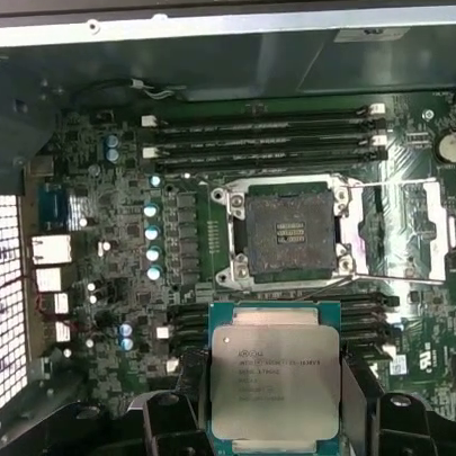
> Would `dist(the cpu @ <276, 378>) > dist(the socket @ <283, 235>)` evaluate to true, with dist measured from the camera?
No.
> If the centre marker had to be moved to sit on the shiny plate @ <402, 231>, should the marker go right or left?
Right.
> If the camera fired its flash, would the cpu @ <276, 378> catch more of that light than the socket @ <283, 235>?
Yes.
